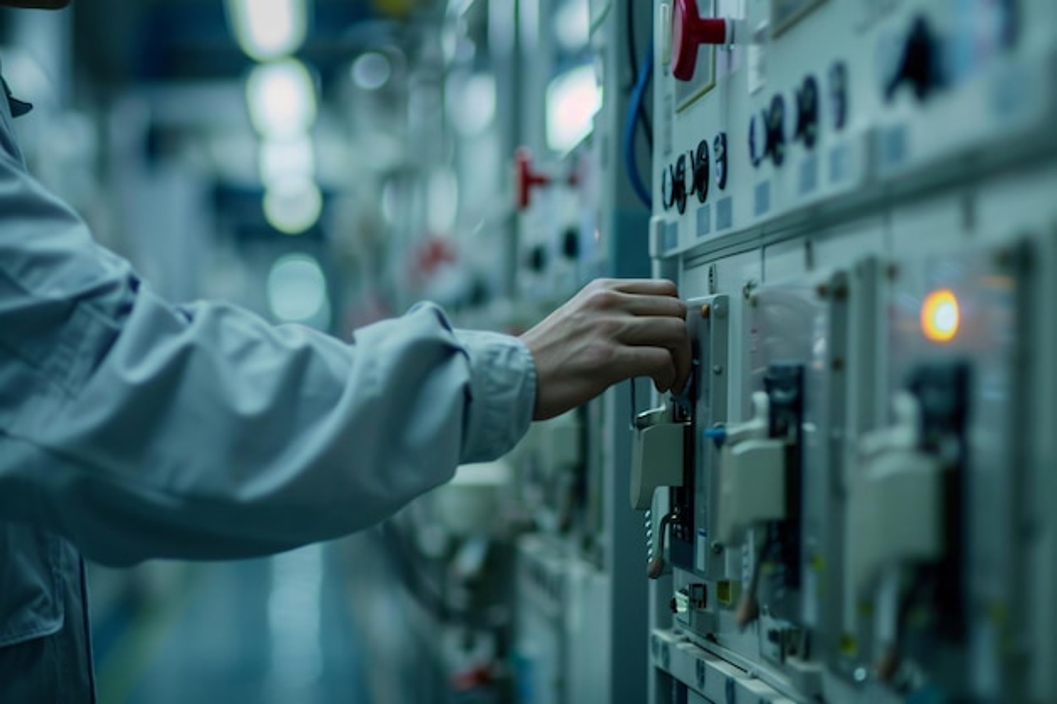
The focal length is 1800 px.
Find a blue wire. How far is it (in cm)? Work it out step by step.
Location: (634, 125)
Opposite edges: (642, 201), (650, 43)
Apparent size = sqrt((650 - 642)^2 + (201 - 43)^2) = 158 px
True size: about 14.0 cm
Depth = focal length * true size / apparent size = 1800 * 14.0 / 158 = 159.5 cm
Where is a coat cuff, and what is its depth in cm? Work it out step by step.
Location: (497, 394)
Opposite edges: (490, 460), (500, 335)
Apparent size = sqrt((500 - 490)^2 + (460 - 335)^2) = 125 px
True size: about 8.4 cm
Depth = focal length * true size / apparent size = 1800 * 8.4 / 125 = 121.0 cm
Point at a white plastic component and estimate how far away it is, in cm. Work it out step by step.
Location: (894, 502)
Opposite edges: (850, 606), (912, 397)
Apparent size = sqrt((912 - 850)^2 + (606 - 397)^2) = 218 px
True size: about 12.5 cm
Depth = focal length * true size / apparent size = 1800 * 12.5 / 218 = 103.2 cm
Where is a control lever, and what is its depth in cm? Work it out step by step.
Location: (657, 453)
Opposite edges: (640, 510), (669, 400)
Apparent size = sqrt((669 - 640)^2 + (510 - 400)^2) = 114 px
True size: about 8.5 cm
Depth = focal length * true size / apparent size = 1800 * 8.5 / 114 = 134.2 cm
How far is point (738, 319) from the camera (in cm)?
131.5
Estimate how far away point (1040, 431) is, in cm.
97.5
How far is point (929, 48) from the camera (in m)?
1.052
